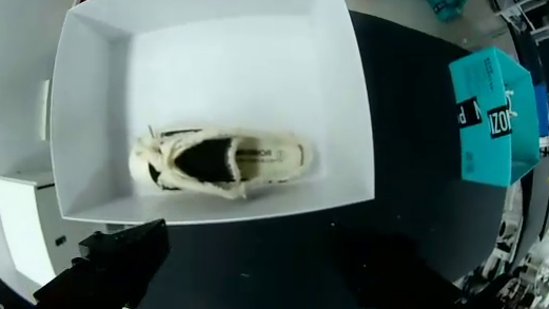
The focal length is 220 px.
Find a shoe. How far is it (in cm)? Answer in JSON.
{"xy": [220, 161], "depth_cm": 27.7}
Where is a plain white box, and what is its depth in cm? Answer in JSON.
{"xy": [241, 44], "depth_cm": 33.9}
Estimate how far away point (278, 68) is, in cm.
34.0
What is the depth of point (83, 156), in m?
0.266
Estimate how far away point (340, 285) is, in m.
0.347
